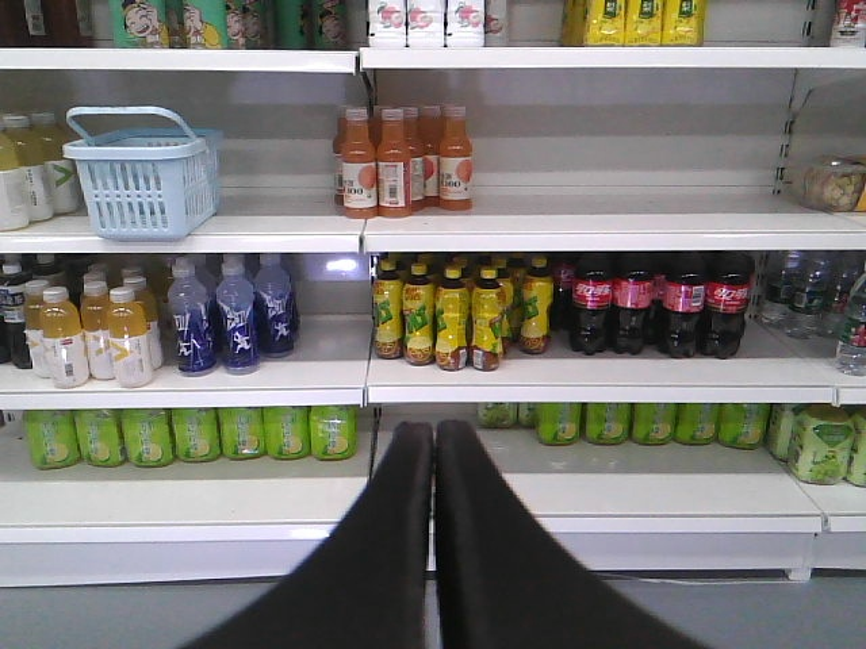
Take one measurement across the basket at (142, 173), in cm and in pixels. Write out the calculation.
Actual size: about 24.3 cm
Opposite edges: (79, 173), (218, 173)
Size in pixels = 218 - 79 = 139 px
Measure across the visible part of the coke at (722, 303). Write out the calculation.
Actual size: about 7.6 cm
Opposite edges: (707, 301), (745, 308)
Size in pixels = sqrt((745 - 707)^2 + (308 - 301)^2) = 39 px
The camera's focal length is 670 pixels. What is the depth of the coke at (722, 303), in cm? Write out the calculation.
Depth = focal length * actual size / size in pixels = 670 * 7.6 / 39 = 130.6 cm
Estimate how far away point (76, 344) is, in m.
1.23
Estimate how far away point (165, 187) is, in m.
1.07
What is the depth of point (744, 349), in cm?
141.5
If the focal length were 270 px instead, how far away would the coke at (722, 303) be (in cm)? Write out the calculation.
Depth = focal length * actual size / size in pixels = 270 * 7.6 / 39 = 52.6 cm
